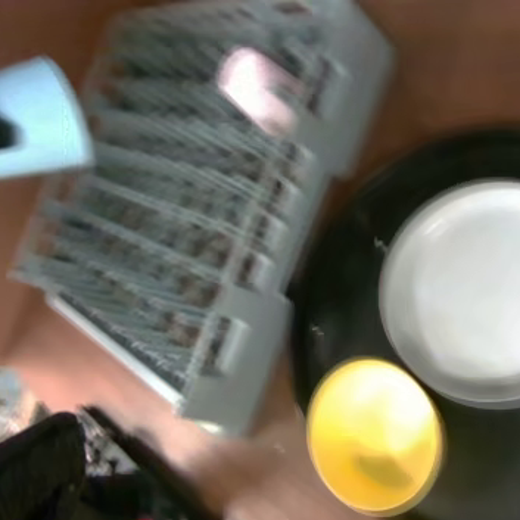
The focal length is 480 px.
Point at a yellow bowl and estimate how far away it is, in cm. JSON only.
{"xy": [373, 424], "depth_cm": 44.6}
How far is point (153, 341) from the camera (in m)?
0.64
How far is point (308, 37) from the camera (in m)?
0.60
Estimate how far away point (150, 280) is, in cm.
68.4
